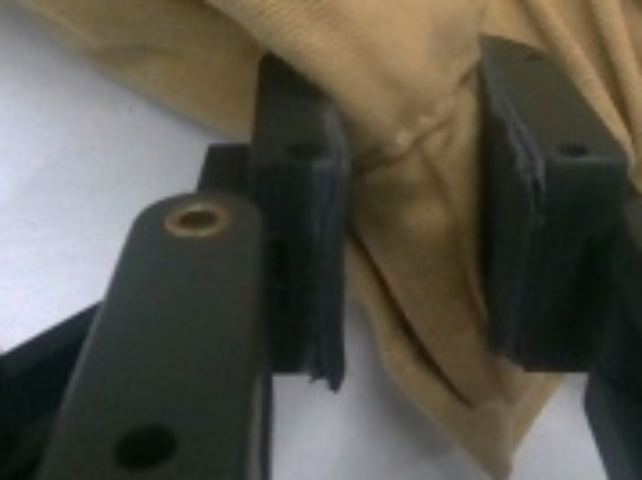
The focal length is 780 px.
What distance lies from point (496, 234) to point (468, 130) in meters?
0.01

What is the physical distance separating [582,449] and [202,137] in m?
0.07

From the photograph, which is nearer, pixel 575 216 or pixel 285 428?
pixel 575 216

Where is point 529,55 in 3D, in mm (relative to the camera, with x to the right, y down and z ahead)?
(23, -20, 83)

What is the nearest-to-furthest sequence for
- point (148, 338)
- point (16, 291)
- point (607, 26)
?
point (148, 338)
point (607, 26)
point (16, 291)

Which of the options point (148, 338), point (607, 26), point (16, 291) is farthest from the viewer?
point (16, 291)

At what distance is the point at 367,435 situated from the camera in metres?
0.11

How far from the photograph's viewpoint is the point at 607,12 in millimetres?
86

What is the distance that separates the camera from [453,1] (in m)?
0.08

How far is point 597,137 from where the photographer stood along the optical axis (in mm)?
69

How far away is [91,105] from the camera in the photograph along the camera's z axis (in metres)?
0.12

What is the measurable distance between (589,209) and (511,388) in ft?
0.10

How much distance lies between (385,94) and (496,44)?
0.060ft

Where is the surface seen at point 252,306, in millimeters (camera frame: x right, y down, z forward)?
(-5, 5, 58)

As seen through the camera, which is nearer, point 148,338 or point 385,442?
point 148,338

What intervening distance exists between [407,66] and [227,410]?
0.135ft

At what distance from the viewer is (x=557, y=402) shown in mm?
113

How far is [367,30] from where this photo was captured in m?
0.07

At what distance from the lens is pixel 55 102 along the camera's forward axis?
11.5 centimetres

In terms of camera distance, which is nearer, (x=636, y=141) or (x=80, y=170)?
(x=636, y=141)

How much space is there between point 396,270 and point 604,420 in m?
0.03

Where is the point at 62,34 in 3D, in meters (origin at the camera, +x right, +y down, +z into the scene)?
(-0.039, -0.031, 0.116)

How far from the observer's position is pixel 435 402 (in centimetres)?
9.2
